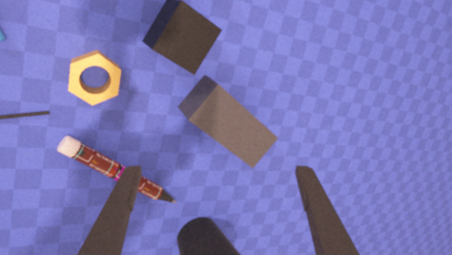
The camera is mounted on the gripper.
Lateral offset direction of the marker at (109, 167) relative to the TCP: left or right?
left
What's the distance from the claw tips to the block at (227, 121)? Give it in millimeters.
174 millimeters
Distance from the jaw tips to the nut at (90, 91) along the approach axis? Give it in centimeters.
12.8 centimeters
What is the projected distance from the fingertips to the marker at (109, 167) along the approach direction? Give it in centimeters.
10.7 centimeters
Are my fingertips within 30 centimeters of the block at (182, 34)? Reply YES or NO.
YES
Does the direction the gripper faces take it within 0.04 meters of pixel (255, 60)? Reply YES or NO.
NO
